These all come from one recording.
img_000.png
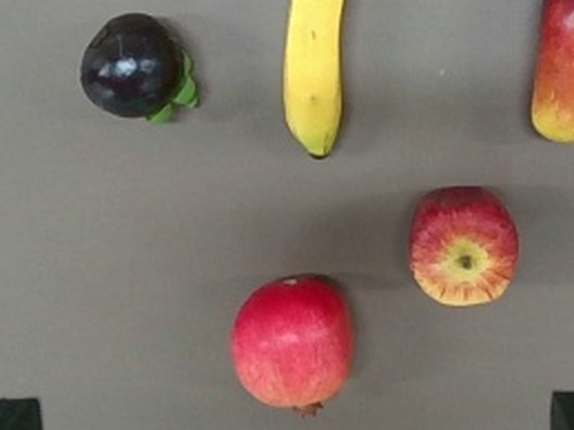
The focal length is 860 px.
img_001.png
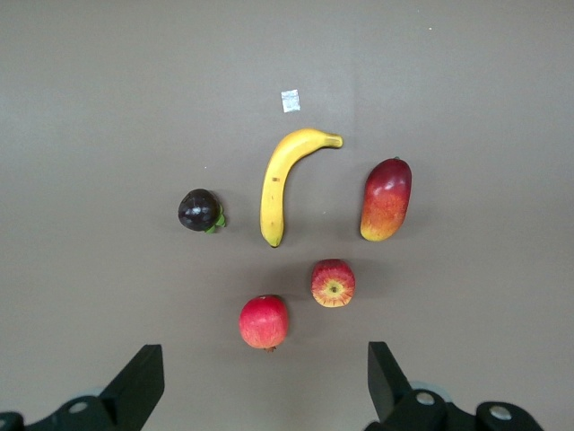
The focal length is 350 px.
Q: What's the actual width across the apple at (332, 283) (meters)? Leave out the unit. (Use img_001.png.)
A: 0.06
